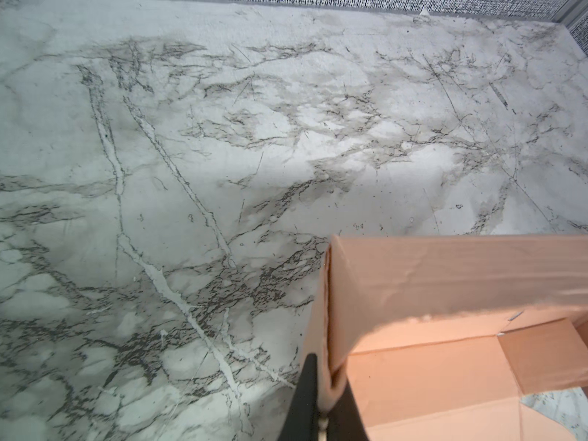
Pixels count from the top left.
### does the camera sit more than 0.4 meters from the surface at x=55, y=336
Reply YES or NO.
NO

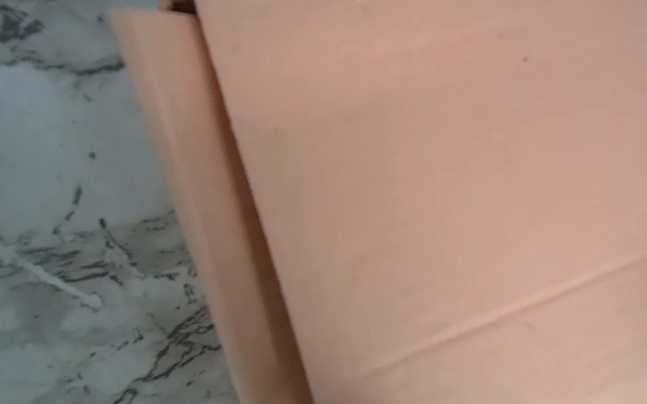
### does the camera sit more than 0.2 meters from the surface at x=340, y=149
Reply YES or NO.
NO

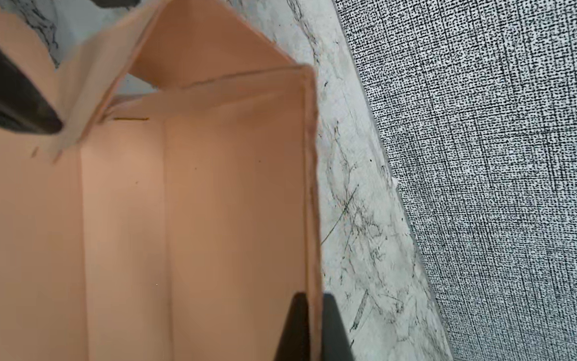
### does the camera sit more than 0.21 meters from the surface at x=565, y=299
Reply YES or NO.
YES

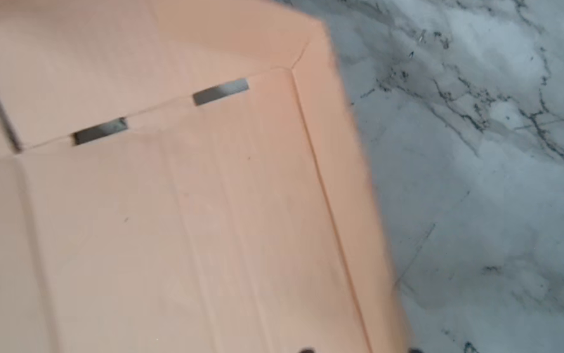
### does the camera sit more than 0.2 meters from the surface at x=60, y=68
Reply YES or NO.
NO

